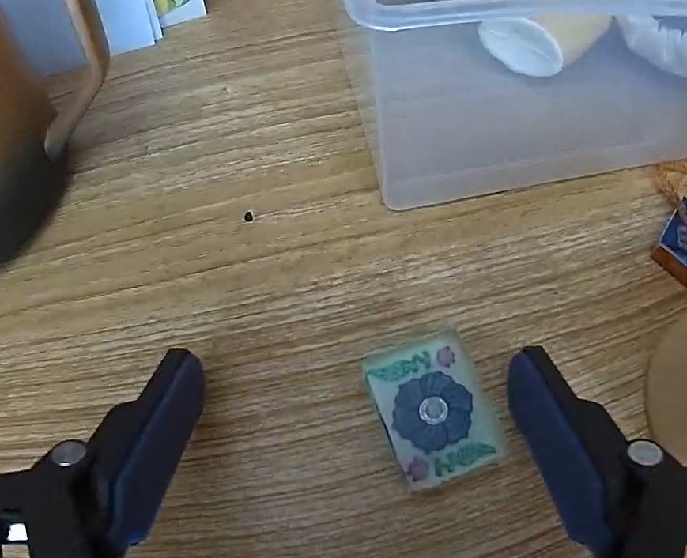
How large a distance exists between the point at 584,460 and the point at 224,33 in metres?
0.216

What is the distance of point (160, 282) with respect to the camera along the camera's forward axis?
0.141 m

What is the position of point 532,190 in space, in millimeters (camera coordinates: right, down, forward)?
(62, -28, 149)

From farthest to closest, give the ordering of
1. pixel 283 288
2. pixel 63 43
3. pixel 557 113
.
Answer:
pixel 63 43 → pixel 283 288 → pixel 557 113

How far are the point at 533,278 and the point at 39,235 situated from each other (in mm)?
168

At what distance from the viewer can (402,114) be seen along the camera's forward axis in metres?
0.109

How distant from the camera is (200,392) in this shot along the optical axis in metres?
0.114

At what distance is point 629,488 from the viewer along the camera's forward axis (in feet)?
0.222

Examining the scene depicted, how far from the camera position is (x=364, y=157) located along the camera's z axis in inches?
6.27

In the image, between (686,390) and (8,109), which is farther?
(8,109)

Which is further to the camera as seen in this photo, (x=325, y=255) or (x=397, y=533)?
(x=325, y=255)

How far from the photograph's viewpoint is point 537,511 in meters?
0.105

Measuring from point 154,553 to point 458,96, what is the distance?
137 millimetres

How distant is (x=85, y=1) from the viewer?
107 mm

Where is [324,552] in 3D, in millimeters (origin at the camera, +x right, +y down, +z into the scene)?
(-5, 67, 104)

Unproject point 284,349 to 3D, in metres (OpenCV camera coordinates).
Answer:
(-0.016, 0.019, 0.130)

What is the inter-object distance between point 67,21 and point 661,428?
280 mm

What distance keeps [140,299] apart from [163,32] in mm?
147

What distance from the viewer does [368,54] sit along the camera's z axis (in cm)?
9.4

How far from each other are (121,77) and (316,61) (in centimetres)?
9.2

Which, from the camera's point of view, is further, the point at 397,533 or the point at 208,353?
the point at 208,353

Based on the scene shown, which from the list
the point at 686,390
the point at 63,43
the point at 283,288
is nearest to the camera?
the point at 686,390

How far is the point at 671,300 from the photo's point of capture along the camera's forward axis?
12.7 cm
